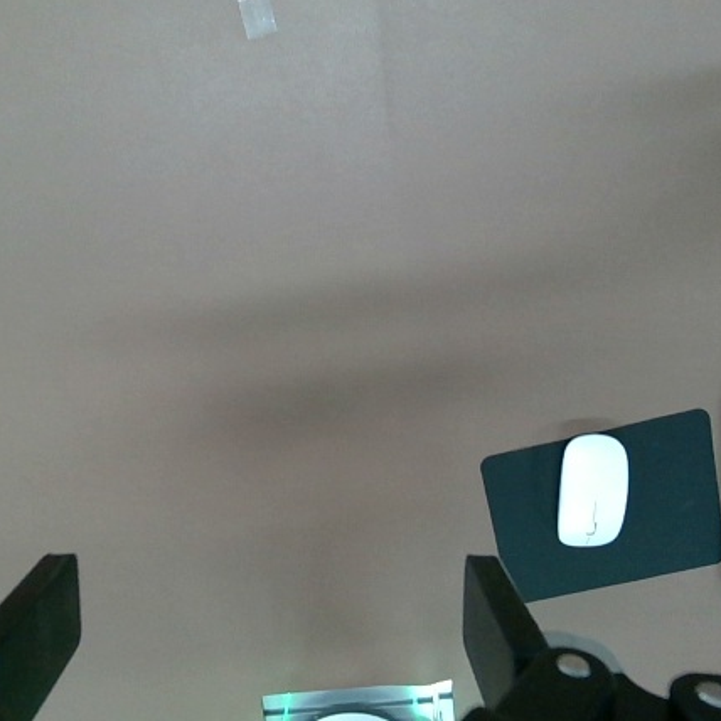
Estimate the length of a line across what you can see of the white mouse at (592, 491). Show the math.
Physical size ≈ 5.9 cm
Opposite edges: (560, 491), (627, 491)
Size in the image = 627 - 560 = 67 px
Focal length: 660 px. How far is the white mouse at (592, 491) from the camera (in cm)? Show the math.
Depth = focal length · physical size / size in the image = 660 · 5.9 / 67 = 58.1 cm
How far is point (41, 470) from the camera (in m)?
0.613
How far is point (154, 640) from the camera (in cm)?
66.0
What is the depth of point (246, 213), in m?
0.542
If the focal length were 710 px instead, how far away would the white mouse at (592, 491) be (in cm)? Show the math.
Depth = focal length · physical size / size in the image = 710 · 5.9 / 67 = 62.5 cm
